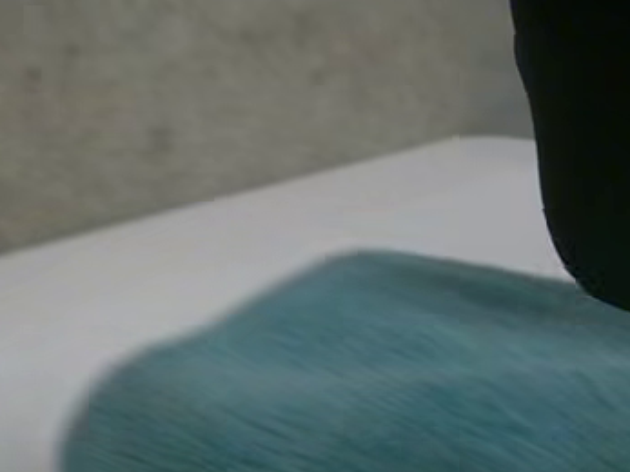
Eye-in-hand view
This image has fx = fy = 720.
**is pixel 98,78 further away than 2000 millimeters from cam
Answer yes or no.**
no

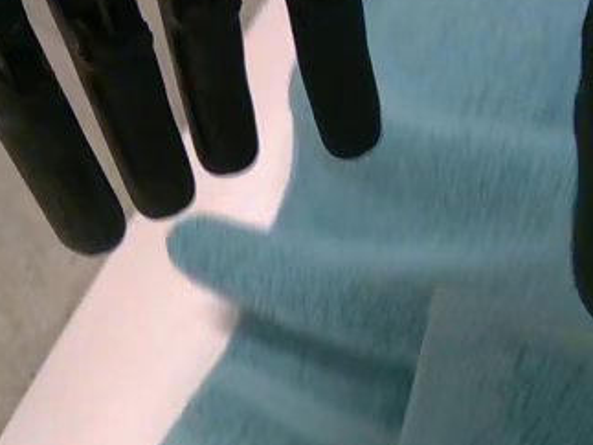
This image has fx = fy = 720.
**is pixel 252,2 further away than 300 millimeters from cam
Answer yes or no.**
yes

